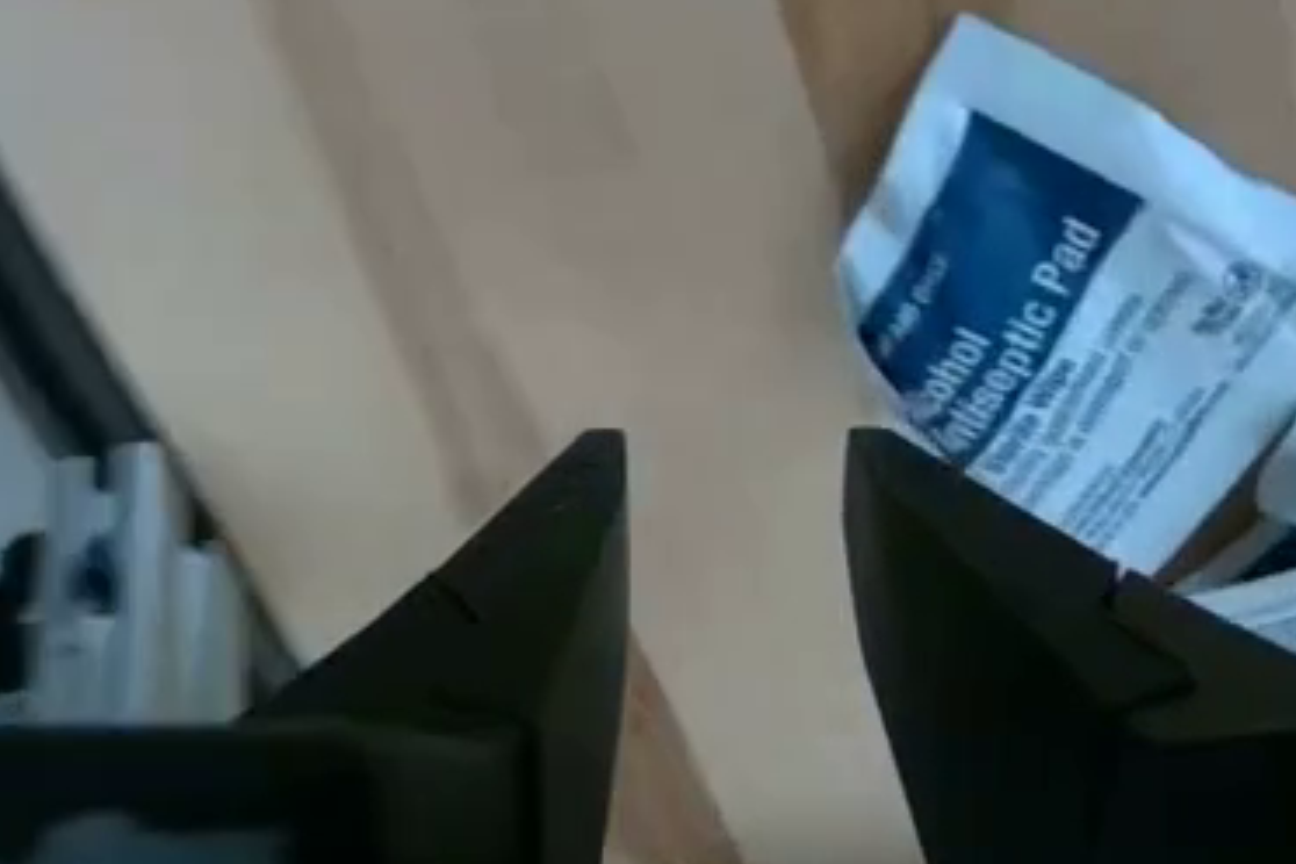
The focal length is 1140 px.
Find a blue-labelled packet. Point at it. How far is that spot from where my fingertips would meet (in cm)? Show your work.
Where the fingertips would meet: pixel (765, 485), depth ~ 10.9 cm
Blue-labelled packet: pixel (1099, 357), depth ~ 11.4 cm
Forward = object depth - fingertip depth = 11.4 - 10.9 = 0.5 cm
Right of the fingertips ~ 3.4 cm
Down from the fingertips ~ -1.2 cm
Distance = sqrt(forward**2 + right**2 + down**2) = sqrt(0.5**2 + 3.4**2 + (-1.2)**2) = 3.6 cm
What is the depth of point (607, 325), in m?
0.130
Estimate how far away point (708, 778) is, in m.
0.163
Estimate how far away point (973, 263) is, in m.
0.112
